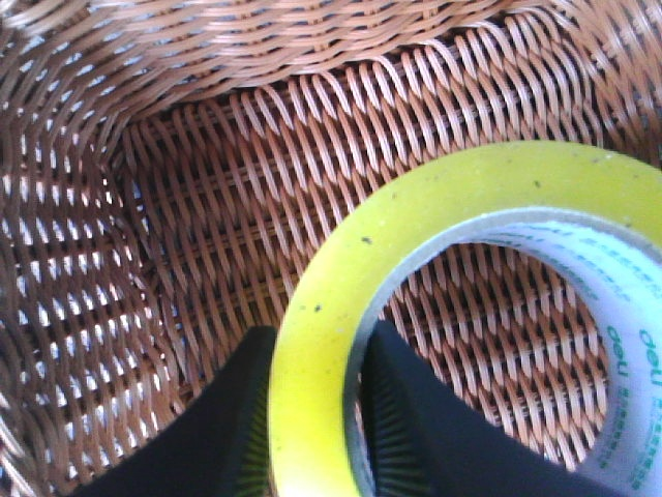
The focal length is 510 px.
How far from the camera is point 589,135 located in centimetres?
19.6

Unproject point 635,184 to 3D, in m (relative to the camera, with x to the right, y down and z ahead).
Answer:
(0.058, -0.008, 0.097)

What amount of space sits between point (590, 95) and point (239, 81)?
132 mm

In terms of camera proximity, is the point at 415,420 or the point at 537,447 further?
the point at 537,447

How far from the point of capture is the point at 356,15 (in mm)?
170

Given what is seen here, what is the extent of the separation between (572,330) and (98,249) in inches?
7.10

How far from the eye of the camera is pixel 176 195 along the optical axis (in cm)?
18.9

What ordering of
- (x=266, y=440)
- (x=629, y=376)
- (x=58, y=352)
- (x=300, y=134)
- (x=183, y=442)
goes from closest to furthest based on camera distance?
(x=183, y=442) < (x=266, y=440) < (x=629, y=376) < (x=58, y=352) < (x=300, y=134)

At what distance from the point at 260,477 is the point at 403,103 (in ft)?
0.488

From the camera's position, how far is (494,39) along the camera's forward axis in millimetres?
195

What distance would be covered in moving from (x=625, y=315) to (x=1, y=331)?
0.531 feet

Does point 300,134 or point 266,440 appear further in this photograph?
point 300,134

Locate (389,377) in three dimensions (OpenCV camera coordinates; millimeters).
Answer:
(10, 26, 86)

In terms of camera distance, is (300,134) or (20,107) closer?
(20,107)

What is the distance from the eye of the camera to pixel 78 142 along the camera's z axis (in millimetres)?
178

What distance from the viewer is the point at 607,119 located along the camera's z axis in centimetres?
19.3

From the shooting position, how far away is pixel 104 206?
18.6 cm

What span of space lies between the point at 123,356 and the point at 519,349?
0.481ft

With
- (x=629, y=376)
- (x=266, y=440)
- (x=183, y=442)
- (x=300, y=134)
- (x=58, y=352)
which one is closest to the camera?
(x=183, y=442)

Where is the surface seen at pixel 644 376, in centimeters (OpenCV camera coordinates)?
(7.5, 3.6, 12.3)

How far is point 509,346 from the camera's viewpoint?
0.648 ft

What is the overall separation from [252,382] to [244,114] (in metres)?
0.130

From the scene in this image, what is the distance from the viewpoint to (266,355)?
9.4 cm
